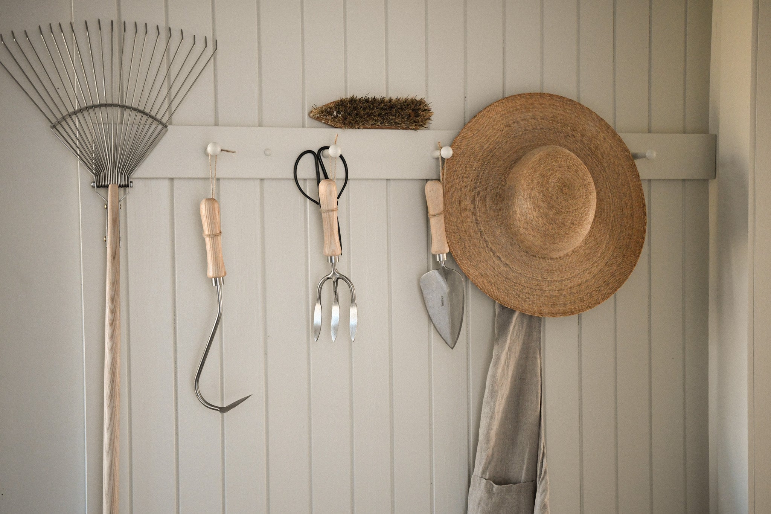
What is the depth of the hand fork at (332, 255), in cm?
116.4
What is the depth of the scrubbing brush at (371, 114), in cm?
120.8
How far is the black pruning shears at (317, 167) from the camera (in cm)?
119.0
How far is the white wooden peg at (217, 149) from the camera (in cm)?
111.0
